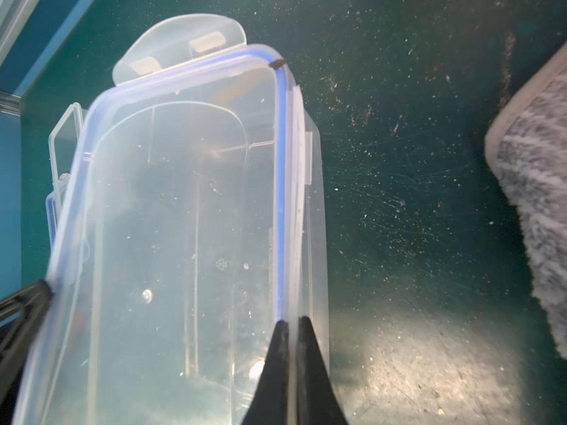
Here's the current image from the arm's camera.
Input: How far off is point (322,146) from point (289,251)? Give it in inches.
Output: 4.4 in
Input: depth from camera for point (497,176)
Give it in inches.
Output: 5.0 in
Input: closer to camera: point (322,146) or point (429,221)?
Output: Point (429,221)
